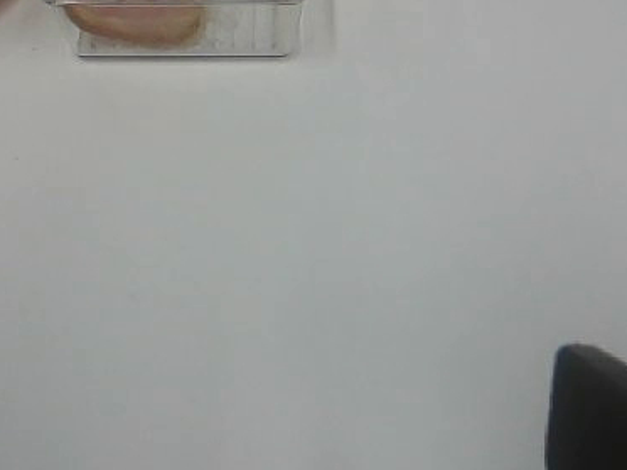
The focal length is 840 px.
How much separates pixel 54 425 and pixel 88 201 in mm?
104

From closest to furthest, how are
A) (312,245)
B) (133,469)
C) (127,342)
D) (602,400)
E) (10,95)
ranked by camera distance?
1. (602,400)
2. (133,469)
3. (127,342)
4. (312,245)
5. (10,95)

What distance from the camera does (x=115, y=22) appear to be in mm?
408

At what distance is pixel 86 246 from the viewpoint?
36.5 centimetres

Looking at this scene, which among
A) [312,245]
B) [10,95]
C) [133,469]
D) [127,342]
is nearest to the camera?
[133,469]

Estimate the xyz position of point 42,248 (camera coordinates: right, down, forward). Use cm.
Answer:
(-11.9, 0.6, 36.4)

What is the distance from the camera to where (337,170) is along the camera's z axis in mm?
392

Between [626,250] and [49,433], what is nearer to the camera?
[49,433]

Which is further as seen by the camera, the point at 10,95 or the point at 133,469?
the point at 10,95

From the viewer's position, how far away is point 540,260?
0.371 m

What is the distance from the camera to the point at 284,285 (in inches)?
14.17

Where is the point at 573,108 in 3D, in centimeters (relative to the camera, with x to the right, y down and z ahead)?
(12.4, -6.1, 41.7)

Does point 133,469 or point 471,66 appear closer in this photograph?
point 133,469

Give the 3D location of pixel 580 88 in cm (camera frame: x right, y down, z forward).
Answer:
(12.9, -7.2, 42.3)

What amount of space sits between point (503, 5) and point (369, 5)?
0.069m

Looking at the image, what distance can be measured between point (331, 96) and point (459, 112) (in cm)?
6.2

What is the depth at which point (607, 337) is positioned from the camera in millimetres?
354

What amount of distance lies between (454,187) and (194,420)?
0.157 meters

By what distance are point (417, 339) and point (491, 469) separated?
0.183ft

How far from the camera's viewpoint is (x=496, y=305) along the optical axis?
36.0 centimetres

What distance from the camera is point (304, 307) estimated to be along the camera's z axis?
0.355 m

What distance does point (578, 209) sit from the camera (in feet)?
1.267

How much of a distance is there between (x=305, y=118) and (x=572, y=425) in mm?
304
